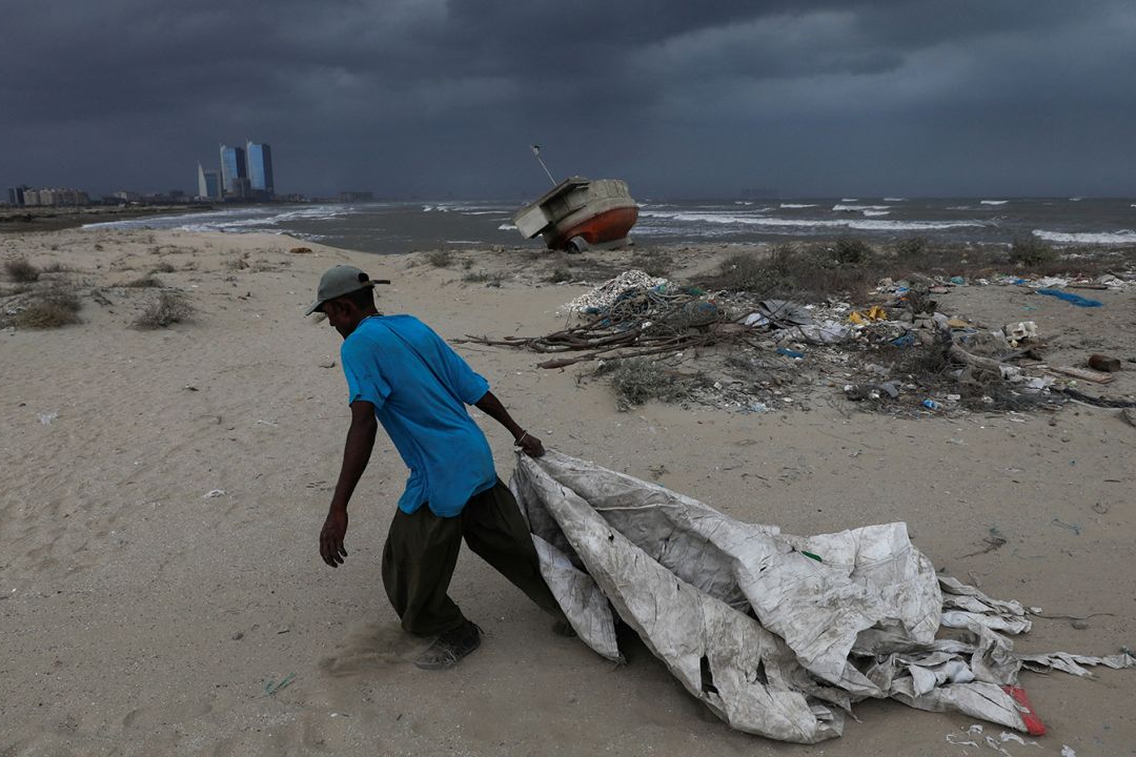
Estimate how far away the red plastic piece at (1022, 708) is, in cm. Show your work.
Endpoints: (1011, 685), (1039, 736)
Physical size ≈ 18.3 cm
Size in pixels = √((1039 − 1011)² + (736 − 685)²) = 58 px
Focal length ≈ 680 px
Distance from the camera = focal length × physical size / size in pixels = 680 × 18.3 / 58 = 214.6 cm
